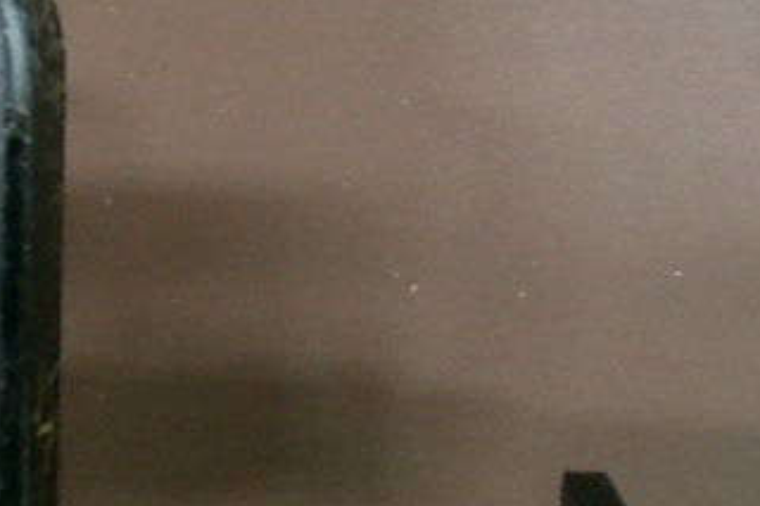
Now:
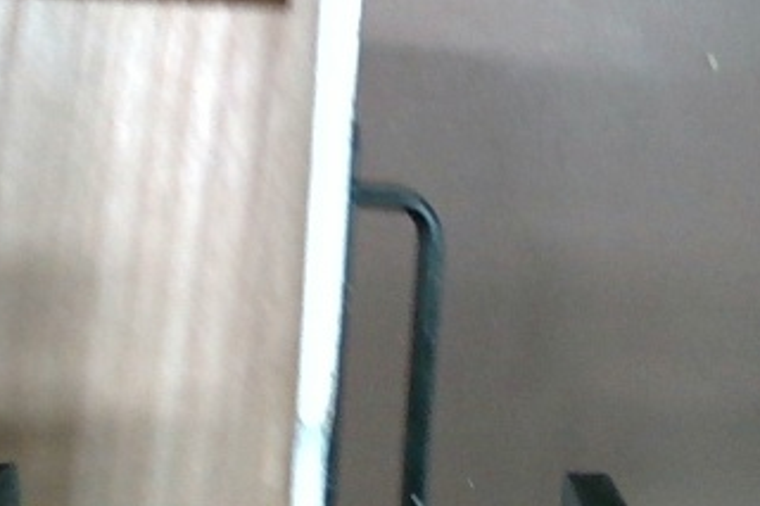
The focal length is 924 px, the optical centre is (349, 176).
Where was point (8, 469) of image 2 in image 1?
on the gripper
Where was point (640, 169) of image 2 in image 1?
out of view
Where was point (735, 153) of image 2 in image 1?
out of view
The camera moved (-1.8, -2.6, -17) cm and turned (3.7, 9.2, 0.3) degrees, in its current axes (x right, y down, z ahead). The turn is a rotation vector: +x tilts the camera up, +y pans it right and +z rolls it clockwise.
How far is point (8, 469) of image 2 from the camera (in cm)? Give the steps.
Same point in image 1: it moves with the camera, so can't triangulate
Estimated depth ≈ 14.8 cm
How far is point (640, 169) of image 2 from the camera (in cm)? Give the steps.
Same point in image 1: out of view, so can't triangulate
Estimated depth ≈ 45.1 cm
